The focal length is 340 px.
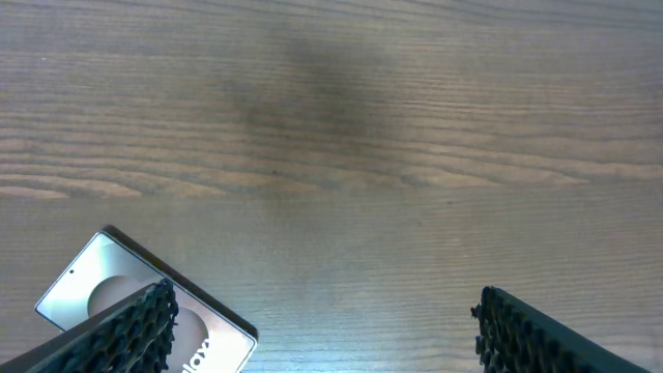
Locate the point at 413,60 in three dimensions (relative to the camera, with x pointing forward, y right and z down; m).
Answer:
(0.364, 0.086, -0.137)

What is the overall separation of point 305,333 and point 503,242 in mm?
209

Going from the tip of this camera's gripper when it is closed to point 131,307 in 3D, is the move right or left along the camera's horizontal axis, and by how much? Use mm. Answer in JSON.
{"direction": "left", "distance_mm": 46}

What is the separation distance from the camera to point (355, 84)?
34.9 centimetres

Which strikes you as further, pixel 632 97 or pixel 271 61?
pixel 632 97

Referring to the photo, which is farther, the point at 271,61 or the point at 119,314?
the point at 271,61

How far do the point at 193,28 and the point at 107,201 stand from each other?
0.620 feet

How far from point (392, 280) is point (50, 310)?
11.05 inches

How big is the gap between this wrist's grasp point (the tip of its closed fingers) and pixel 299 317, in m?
0.21

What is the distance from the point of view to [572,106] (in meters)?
0.38

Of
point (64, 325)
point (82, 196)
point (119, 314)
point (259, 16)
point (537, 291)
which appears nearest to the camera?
point (119, 314)

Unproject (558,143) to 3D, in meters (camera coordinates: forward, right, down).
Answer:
(0.363, 0.244, -0.048)

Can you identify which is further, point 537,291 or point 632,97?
point 632,97

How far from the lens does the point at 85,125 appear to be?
305 millimetres

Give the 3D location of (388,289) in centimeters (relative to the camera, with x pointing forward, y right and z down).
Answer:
(30.6, 5.0, 9.3)

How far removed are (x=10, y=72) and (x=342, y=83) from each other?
0.31 metres

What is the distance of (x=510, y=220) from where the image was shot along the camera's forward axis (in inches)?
13.23

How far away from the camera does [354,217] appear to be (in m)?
0.32

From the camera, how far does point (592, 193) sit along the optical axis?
0.35 metres

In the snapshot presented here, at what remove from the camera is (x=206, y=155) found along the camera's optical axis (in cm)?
31.3

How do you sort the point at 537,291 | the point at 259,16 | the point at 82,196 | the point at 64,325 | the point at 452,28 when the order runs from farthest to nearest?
the point at 452,28, the point at 259,16, the point at 537,291, the point at 82,196, the point at 64,325

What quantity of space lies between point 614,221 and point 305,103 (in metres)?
0.35

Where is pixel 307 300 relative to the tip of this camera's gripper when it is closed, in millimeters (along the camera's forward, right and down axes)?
(200, -23, 66)

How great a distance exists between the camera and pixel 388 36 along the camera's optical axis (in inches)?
14.44

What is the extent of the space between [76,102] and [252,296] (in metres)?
0.24

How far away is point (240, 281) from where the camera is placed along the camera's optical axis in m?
0.29

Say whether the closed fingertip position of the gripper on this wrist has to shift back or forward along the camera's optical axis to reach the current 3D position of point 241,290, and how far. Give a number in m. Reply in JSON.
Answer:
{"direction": "forward", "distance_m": 0.195}
